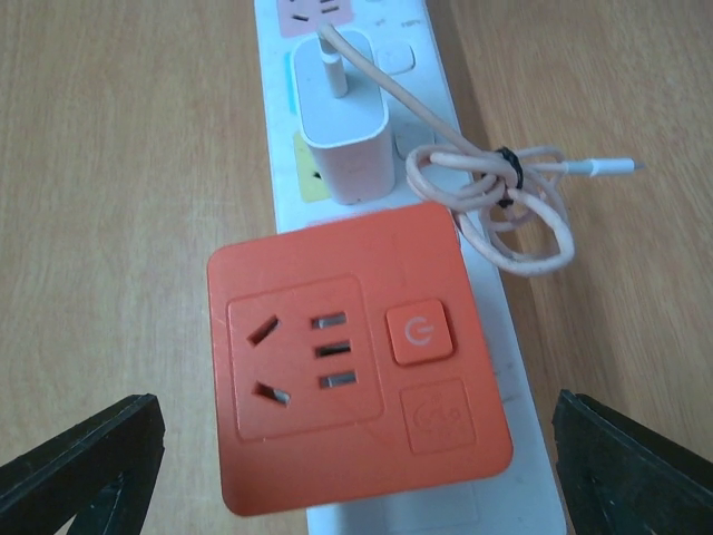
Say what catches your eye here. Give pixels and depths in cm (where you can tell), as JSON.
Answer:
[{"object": "tied pink cable", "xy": [501, 201]}, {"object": "orange plug", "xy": [351, 362], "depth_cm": 9.1}]

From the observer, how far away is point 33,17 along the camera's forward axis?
0.27 meters

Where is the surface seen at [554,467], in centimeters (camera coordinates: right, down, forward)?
(7.2, 7.3, 15.6)

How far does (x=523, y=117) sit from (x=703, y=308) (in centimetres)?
10.7

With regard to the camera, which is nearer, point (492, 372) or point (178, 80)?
point (492, 372)

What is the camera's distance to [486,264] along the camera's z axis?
153mm

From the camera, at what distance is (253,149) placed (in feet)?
0.71

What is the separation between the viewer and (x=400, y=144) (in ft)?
0.56

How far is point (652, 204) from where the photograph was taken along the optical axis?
180 mm

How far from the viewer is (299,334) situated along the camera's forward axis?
3.70 inches

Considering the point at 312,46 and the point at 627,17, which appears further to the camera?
the point at 627,17

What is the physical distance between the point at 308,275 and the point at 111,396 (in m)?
0.14

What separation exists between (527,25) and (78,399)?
0.28 meters

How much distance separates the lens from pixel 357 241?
0.10 meters

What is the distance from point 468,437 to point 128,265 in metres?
0.18

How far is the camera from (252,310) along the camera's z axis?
0.10 metres

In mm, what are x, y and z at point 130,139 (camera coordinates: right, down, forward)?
(-118, -66, 231)

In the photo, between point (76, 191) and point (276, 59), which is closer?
point (276, 59)
